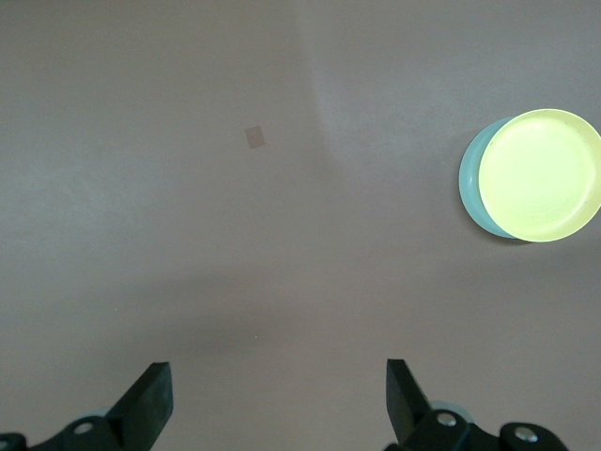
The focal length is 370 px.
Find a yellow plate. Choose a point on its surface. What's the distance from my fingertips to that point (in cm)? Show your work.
Where the fingertips would meet: at (280, 367), depth ~ 16.4 cm
Yellow plate: at (541, 162), depth ~ 51.8 cm
Forward = object depth - fingertip depth = 51.8 - 16.4 = 35.4 cm
Right of the fingertips ~ 35.2 cm
Down from the fingertips ~ -15.9 cm
Distance = sqrt(forward**2 + right**2 + down**2) = sqrt(35.4**2 + 35.2**2 + (-15.9)**2) = 52.4 cm
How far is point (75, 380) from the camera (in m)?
0.580
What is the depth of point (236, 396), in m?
0.580
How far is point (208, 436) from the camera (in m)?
0.588
